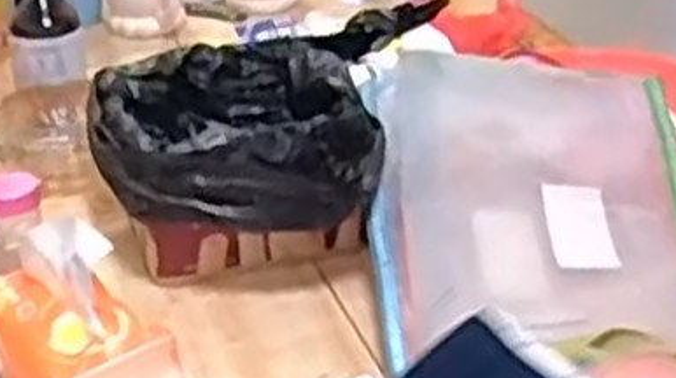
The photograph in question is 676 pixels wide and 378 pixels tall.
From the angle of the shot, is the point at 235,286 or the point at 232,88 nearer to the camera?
the point at 235,286

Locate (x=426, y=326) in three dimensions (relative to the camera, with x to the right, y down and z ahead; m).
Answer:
(0.065, 0.101, 0.927)

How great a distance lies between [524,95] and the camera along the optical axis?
1.094m

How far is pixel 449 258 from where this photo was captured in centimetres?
95.7

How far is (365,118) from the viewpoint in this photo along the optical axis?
3.339 ft

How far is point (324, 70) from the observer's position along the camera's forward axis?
43.23 inches

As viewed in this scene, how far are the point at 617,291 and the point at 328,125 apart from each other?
10.08 inches

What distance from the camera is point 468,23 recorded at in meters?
1.453

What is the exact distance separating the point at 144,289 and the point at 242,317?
0.325 ft

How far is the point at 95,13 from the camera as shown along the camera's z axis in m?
1.496

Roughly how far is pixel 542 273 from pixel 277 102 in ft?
1.021

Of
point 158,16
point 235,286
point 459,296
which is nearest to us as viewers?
point 459,296

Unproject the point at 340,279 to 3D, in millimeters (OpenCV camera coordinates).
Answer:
(2, 73, 1021)

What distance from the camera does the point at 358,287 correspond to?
100.9 cm

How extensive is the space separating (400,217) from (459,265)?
0.204 feet

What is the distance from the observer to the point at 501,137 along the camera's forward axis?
107.1 cm

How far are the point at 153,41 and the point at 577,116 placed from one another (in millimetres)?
591

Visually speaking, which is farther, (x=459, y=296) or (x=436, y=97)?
(x=436, y=97)

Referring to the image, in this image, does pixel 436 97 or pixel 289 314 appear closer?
pixel 289 314

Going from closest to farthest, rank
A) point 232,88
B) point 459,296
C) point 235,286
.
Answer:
point 459,296
point 235,286
point 232,88

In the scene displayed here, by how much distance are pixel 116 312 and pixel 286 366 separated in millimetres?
154

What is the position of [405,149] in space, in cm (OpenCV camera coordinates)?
(5.5, -3.2, 101.6)

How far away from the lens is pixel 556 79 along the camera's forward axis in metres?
1.106
